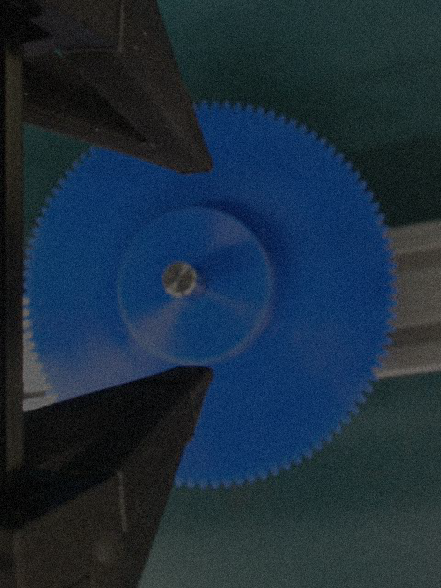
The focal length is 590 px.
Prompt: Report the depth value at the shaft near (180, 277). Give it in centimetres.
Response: 20 cm

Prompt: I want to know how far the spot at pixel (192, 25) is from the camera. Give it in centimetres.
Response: 30 cm

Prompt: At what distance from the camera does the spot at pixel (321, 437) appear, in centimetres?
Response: 21 cm

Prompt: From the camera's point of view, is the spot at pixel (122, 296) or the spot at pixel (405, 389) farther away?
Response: the spot at pixel (405, 389)

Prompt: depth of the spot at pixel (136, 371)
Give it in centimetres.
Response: 22 cm

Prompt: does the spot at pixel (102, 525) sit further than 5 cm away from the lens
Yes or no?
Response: yes

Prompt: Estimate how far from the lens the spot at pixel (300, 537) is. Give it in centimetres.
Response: 26 cm

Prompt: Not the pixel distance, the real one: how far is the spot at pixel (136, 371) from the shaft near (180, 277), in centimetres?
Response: 5 cm

